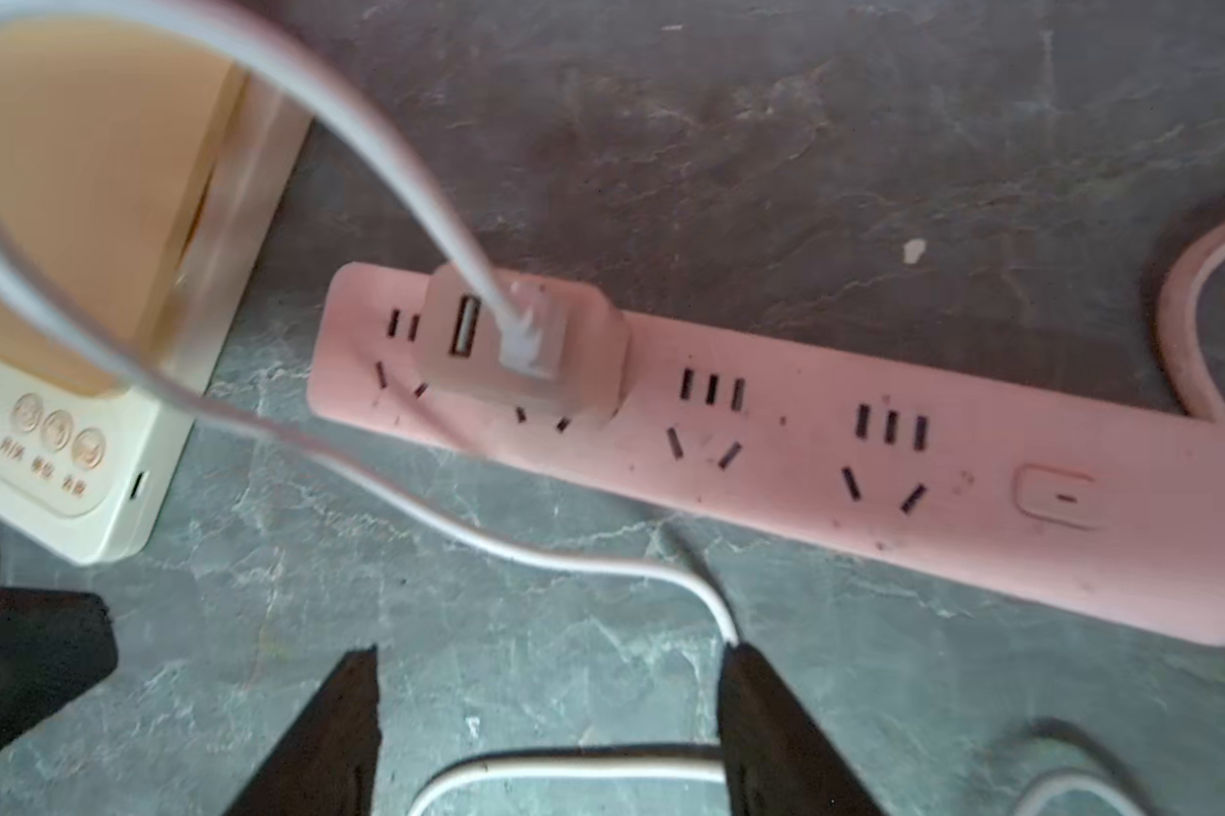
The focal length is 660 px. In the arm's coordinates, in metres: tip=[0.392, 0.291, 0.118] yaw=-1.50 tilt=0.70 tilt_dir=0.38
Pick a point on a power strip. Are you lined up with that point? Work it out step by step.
Power strip: at (1086, 507)
Where the gripper would land if lowered vertically: (631, 576)
Offset right in the image ~ 0.104 m
Offset up in the image ~ 0.022 m
Image right, in the arm's axes = (cos(yaw), sin(yaw)) = (cos(-1.50), sin(-1.50)) = (0.071, -0.997)
Image up, in the arm's axes = (-sin(yaw), cos(yaw)) = (0.997, 0.071)
Move = offset right * image right + offset up * image up = 0.104 * (0.071, -0.997) + 0.022 * (0.997, 0.071) = (0.029, -0.102) m
New position = tip + move = (0.392, 0.291) + (0.029, -0.102) = (0.421, 0.189) m
Length of the move = sqrt(0.029**2 + (-0.102)**2) = 0.106 m
Lined up (within 0.02 m)? 0.106 >= 0.02, so no
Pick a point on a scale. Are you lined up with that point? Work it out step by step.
Scale: at (61, 457)
Where the gripper would land if lowered vertically: (631, 576)
Offset right in the image ~ -0.186 m
Offset up in the image ~ 0.030 m
Image right, in the arm's axes = (cos(yaw), sin(yaw)) = (cos(-1.50), sin(-1.50)) = (0.071, -0.997)
Image up, in the arm's axes = (-sin(yaw), cos(yaw)) = (0.997, 0.071)
Move = offset right * image right + offset up * image up = -0.186 * (0.071, -0.997) + 0.030 * (0.997, 0.071) = (0.017, 0.188) m
New position = tip + move = (0.392, 0.291) + (0.017, 0.188) = (0.409, 0.479) m
Length of the move = sqrt(0.017**2 + 0.188**2) = 0.189 m
Lined up (within 0.02 m)? 0.189 >= 0.02, so no
